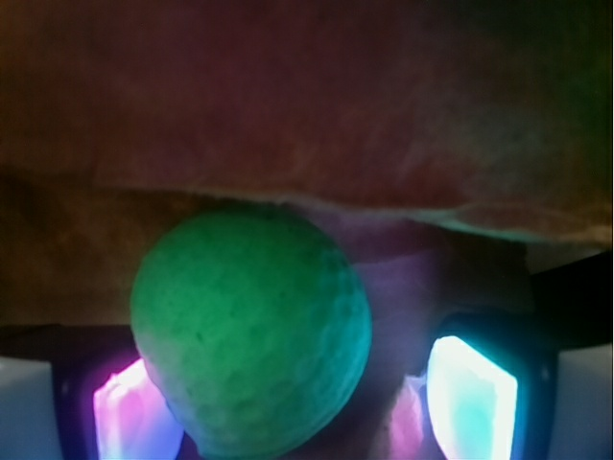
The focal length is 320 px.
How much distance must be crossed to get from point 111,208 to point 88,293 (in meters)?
0.022

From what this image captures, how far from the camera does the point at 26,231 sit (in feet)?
0.222

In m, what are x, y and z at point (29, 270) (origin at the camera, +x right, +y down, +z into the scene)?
(-0.062, 0.008, 0.070)

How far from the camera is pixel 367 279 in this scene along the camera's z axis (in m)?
0.076

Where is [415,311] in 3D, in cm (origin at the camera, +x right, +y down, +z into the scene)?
(3.1, 1.9, 7.8)

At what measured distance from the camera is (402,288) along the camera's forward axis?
0.252ft

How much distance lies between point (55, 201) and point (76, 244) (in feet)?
0.035

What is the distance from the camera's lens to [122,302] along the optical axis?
0.243ft

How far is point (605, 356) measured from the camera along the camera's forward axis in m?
0.037

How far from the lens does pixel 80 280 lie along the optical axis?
0.072m

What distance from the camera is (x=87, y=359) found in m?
0.047

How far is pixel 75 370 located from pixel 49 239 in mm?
38

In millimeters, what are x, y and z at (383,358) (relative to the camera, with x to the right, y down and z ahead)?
(24, 32, 81)

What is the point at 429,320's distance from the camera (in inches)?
3.08

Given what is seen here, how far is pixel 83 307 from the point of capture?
0.074m
